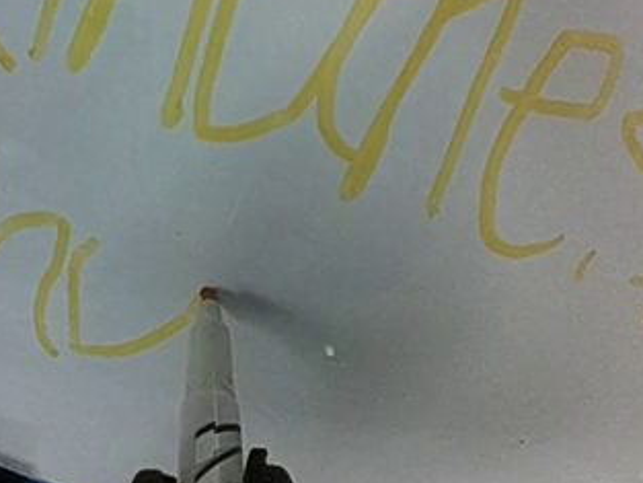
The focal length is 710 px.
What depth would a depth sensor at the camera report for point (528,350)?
15.2 centimetres

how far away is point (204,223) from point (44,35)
4.7 centimetres

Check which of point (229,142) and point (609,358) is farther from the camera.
Point (609,358)

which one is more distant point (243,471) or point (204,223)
Point (204,223)

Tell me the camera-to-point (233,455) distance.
9.8 centimetres

